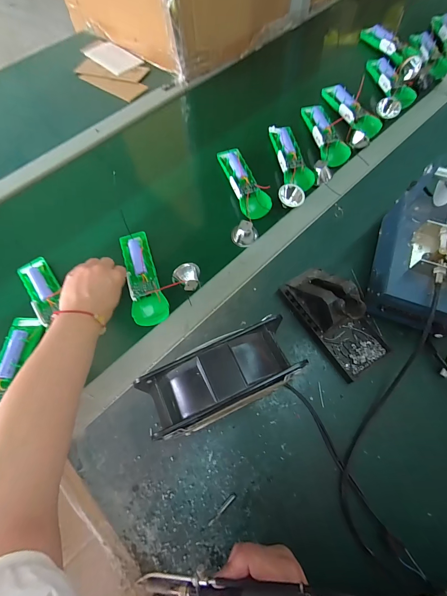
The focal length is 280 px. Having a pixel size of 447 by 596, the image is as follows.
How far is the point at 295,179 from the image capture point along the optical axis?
486mm

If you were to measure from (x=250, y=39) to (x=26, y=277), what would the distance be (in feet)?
2.142

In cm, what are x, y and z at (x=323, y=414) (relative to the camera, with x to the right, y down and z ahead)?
(12.5, 14.7, 35.3)

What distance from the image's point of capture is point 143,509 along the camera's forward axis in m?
0.311

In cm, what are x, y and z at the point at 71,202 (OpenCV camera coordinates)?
(-29.2, -18.2, 54.8)

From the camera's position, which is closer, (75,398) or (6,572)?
(6,572)

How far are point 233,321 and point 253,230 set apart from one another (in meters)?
0.151

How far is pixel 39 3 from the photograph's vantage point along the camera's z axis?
5.466 ft

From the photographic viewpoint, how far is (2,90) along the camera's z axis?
2.168 ft

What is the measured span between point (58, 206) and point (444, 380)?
680 mm

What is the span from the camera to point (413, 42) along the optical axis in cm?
55.3

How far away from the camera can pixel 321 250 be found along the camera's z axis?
1.479 feet

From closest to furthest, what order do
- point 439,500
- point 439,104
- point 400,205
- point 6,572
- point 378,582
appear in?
point 6,572
point 378,582
point 439,500
point 400,205
point 439,104

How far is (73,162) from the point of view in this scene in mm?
544

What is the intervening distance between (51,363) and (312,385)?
0.304 metres

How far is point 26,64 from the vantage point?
2.300ft

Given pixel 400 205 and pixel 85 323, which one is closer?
pixel 85 323

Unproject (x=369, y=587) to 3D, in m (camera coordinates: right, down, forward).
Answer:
(0.141, 0.279, 0.266)

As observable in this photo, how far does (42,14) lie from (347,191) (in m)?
2.300

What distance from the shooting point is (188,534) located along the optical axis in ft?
0.983

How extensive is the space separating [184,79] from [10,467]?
69.8 centimetres

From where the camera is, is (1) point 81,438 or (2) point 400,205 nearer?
(1) point 81,438

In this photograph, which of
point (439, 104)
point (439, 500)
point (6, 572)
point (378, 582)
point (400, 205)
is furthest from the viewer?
point (439, 104)
